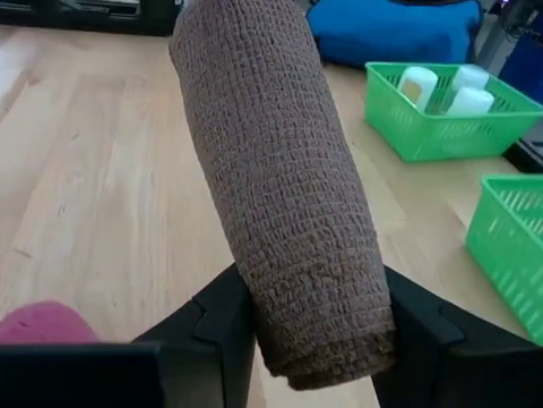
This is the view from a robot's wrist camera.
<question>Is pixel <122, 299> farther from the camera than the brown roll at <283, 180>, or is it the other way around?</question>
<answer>Pixel <122, 299> is more distant.</answer>
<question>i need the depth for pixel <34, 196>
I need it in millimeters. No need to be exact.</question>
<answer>Approximately 254mm.</answer>
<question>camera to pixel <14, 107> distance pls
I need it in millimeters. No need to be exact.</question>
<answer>Approximately 331mm.</answer>
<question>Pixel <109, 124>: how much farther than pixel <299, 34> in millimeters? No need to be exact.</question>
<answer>Approximately 238mm.</answer>
